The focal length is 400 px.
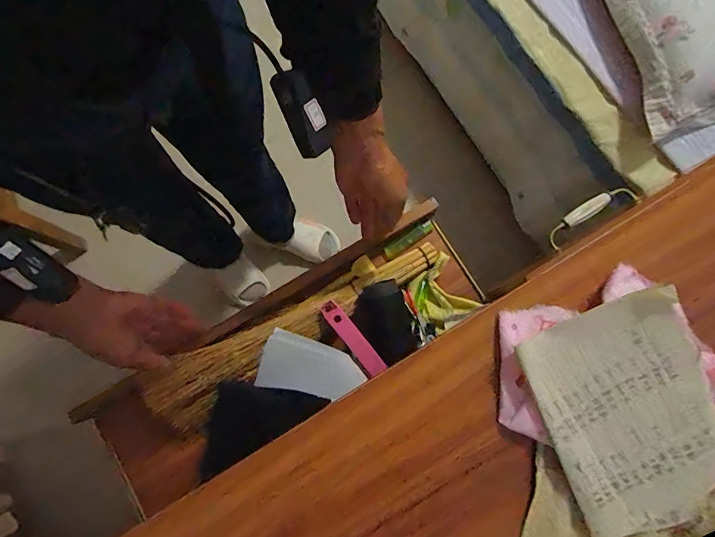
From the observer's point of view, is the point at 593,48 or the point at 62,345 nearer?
the point at 593,48

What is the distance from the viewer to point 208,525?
1.346ft

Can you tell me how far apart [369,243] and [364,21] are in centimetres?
26.9

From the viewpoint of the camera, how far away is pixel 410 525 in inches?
15.35

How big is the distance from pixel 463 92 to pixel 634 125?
405mm

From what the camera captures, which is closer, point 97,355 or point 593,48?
point 97,355

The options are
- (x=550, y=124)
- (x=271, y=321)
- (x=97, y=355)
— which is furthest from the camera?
(x=550, y=124)

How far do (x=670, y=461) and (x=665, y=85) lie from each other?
1.784ft

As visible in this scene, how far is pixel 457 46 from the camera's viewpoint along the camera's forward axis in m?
0.871

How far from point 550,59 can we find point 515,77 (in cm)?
7.2

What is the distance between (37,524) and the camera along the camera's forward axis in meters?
0.964

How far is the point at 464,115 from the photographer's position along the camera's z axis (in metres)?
1.005

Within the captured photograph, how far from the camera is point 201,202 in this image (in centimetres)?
88.5

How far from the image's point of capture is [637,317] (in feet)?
1.159

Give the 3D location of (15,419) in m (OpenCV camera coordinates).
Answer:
(-0.948, 0.417, 1.128)

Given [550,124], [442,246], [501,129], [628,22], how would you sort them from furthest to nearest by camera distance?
[501,129]
[550,124]
[628,22]
[442,246]

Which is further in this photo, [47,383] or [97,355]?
[47,383]

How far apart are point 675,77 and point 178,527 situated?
875 mm

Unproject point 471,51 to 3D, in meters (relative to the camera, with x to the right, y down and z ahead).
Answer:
(0.239, -0.455, 0.846)

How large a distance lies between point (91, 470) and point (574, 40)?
1.551 metres

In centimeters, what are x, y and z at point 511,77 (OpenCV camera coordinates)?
(30.3, -37.4, 78.7)

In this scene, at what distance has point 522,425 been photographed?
14.82 inches

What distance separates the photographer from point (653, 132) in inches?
24.29
